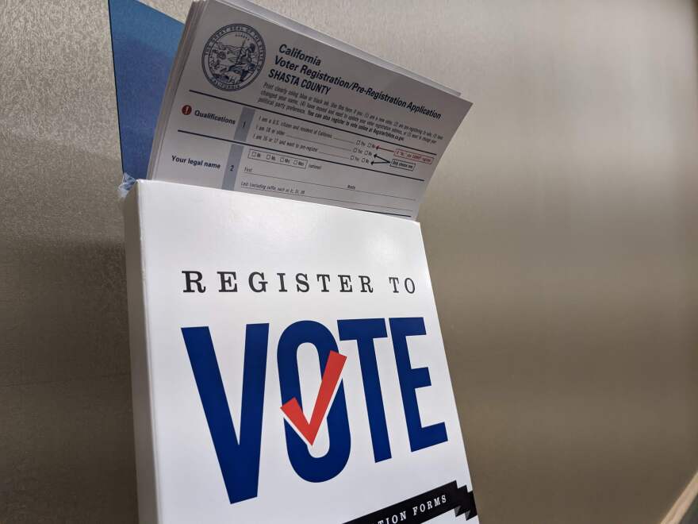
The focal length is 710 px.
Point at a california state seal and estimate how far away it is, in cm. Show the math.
Pixel: (233, 57)
Edge pixels: (215, 86), (252, 28)
Span in the image = √((252 - 215)² + (86 - 28)²) = 69 px
Physical span ≈ 2.9 cm
Depth = focal length × physical span / span in the image = 710 × 2.9 / 69 = 29.8 cm
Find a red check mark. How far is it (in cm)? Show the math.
Pixel: (319, 402)
Edge pixels: (298, 432), (343, 355)
Span in the image = √((343 - 298)² + (432 - 355)²) = 89 px
Physical span ≈ 4.2 cm
Depth = focal length × physical span / span in the image = 710 × 4.2 / 89 = 33.5 cm
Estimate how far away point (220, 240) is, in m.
0.32
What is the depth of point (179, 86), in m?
0.30
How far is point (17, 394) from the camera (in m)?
0.32
